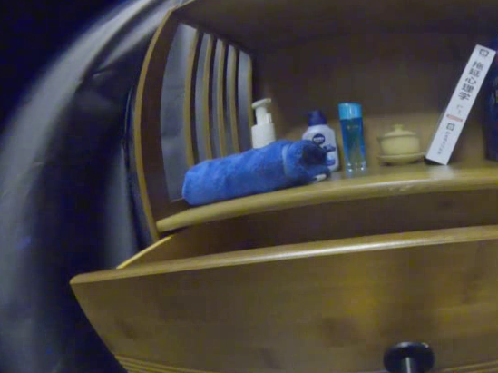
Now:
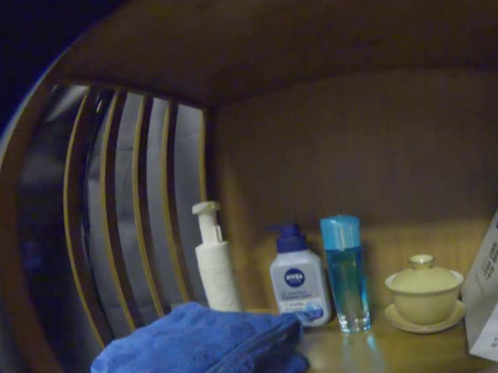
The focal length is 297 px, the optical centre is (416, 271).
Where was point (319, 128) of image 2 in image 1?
[333, 64]
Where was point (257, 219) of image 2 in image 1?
[287, 117]
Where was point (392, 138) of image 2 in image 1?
[378, 69]
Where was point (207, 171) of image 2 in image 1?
[253, 91]
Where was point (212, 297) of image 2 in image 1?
hidden
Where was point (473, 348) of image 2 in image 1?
[427, 157]
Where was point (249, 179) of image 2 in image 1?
[283, 94]
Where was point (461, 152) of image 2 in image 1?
[421, 76]
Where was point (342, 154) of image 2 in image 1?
[347, 78]
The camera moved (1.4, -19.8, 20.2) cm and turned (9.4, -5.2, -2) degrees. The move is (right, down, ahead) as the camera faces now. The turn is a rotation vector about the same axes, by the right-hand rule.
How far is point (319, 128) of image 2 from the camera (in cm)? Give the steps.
In image 1: (333, 64)
Lens distortion: too large to triangulate
Estimated depth ≈ 32.6 cm
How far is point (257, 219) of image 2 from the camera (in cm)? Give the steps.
In image 1: (287, 117)
Lens distortion: too large to triangulate
Estimated depth ≈ 35.7 cm
